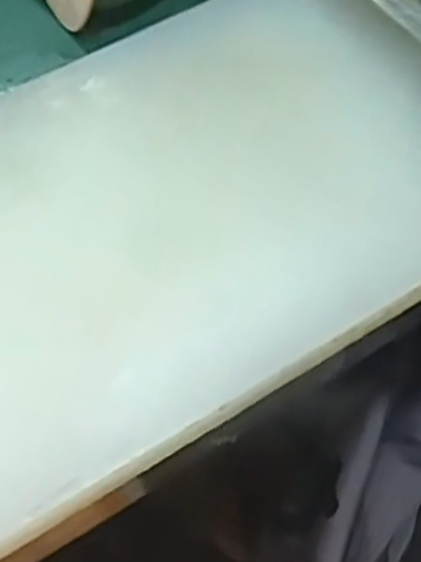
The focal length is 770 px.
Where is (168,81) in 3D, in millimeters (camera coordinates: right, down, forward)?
(-27, -125, 476)

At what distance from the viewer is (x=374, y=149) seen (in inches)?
17.72

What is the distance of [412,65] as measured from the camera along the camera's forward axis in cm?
44.7

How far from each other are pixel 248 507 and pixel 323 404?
0.078 m

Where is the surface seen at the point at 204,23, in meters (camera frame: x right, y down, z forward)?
(-0.004, -0.164, 0.479)

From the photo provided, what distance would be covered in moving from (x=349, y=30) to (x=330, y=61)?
22mm

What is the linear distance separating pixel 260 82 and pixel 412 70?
0.298ft

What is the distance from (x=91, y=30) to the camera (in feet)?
1.852

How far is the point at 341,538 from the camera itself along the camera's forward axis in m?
0.431

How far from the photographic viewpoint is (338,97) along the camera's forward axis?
46.2 cm

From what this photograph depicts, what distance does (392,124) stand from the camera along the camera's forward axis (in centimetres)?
44.8

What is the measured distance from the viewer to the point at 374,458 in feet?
1.491

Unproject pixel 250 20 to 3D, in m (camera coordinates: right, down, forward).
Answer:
(0.025, -0.165, 0.477)

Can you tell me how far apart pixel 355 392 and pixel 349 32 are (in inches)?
8.63

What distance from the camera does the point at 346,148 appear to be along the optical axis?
0.457 m

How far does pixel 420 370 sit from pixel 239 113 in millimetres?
196

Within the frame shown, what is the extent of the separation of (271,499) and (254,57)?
27.1 centimetres

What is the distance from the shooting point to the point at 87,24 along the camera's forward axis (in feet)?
1.833
